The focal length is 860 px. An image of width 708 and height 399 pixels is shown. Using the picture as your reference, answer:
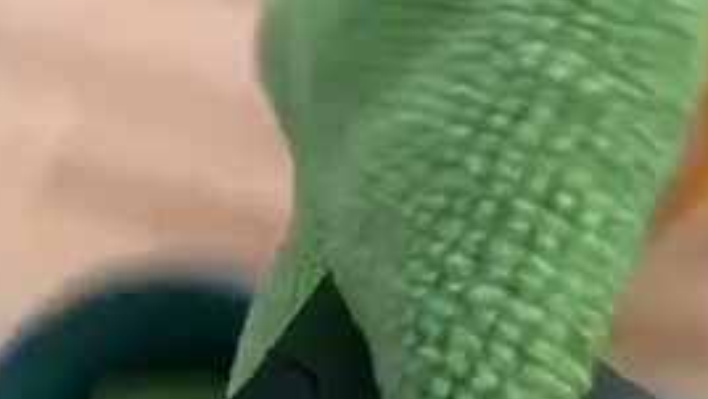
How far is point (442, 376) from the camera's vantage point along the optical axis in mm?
67

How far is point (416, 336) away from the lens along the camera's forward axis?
70mm

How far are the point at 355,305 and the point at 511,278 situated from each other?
0.02m

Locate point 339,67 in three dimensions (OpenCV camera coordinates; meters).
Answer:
(-0.002, -0.014, 0.088)

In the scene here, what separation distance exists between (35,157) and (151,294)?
0.16 m

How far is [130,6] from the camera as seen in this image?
364mm

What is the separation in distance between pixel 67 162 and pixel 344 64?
0.28 metres

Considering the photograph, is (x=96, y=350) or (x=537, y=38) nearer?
(x=537, y=38)

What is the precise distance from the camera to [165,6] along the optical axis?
0.36 meters

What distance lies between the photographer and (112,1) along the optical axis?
36.5 centimetres

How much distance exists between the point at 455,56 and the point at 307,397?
0.106 ft

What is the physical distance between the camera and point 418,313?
0.234 feet

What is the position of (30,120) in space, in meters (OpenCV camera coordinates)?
(-0.135, -0.033, 0.352)

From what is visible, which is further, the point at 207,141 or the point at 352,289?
the point at 207,141

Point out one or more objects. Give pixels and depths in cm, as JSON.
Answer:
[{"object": "green microfiber towel", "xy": [513, 112], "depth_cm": 7.3}]

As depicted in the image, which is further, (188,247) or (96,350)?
(188,247)

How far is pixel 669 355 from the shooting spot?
11.85 inches

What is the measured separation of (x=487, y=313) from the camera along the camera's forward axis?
0.07 m
